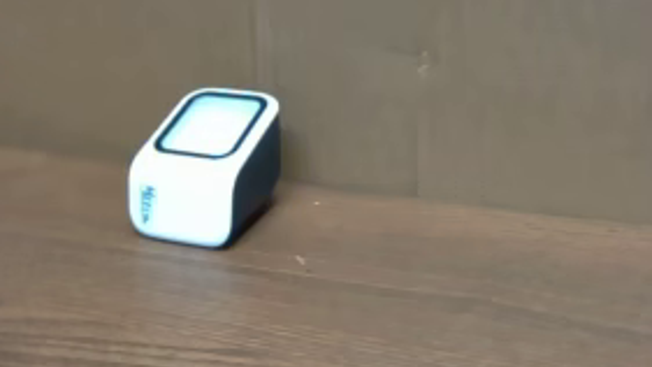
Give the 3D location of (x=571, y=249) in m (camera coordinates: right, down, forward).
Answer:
(0.184, 0.050, 0.558)

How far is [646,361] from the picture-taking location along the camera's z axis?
42.9 cm

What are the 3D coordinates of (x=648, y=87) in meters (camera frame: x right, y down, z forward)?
(0.241, -0.072, 0.562)

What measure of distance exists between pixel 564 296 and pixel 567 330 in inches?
1.69

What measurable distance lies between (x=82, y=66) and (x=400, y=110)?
326mm

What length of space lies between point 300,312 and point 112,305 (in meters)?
0.126

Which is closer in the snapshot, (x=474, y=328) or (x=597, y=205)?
(x=474, y=328)

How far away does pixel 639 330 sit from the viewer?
0.457m

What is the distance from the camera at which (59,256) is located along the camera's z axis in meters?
0.565

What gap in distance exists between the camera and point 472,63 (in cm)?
60.3

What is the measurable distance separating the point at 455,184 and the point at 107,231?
0.290 meters

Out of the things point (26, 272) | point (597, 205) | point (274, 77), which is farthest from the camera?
point (274, 77)

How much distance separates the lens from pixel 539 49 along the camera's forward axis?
580 millimetres

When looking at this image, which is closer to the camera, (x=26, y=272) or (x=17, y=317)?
(x=17, y=317)

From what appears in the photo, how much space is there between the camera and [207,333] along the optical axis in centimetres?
46.3

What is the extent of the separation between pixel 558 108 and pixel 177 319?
332 mm

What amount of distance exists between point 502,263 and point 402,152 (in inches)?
5.99

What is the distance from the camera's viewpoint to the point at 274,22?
0.651 meters

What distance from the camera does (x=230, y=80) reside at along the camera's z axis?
27.13 inches

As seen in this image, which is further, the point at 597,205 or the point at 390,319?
the point at 597,205

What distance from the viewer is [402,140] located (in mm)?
648

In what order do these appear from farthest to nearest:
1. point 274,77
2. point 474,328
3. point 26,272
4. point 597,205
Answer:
point 274,77 > point 597,205 > point 26,272 > point 474,328

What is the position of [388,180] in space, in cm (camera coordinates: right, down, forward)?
(5.6, -0.2, 66.6)
